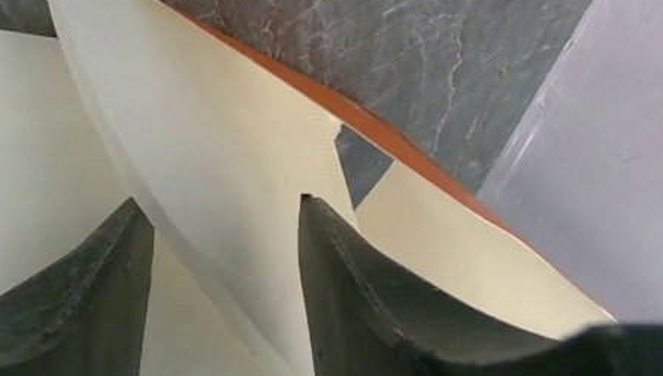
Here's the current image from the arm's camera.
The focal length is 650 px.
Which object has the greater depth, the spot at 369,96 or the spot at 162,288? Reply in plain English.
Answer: The spot at 369,96 lies farther out.
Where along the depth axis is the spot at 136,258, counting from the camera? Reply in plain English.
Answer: Around 11.6 cm.
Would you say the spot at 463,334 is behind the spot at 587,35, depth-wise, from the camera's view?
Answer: No.
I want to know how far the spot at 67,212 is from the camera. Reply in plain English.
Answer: Looks like 14.6 cm.
